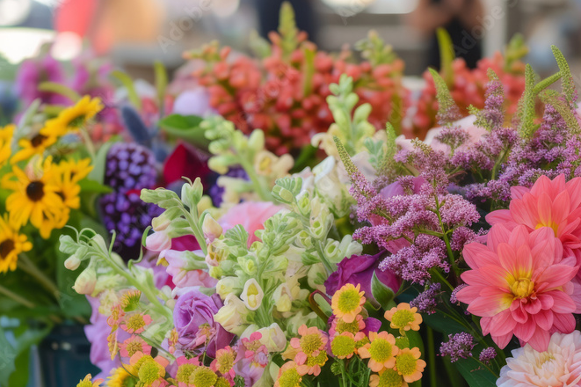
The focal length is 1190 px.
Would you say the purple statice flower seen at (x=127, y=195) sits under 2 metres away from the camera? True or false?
True
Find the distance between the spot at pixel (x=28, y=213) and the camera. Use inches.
51.0 inches
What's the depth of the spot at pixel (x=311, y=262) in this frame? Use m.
1.052 metres
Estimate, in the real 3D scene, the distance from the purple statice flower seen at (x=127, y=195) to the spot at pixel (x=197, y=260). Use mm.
327 millimetres
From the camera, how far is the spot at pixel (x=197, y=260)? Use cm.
107.0 centimetres
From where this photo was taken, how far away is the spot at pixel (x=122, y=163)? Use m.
1.385 metres
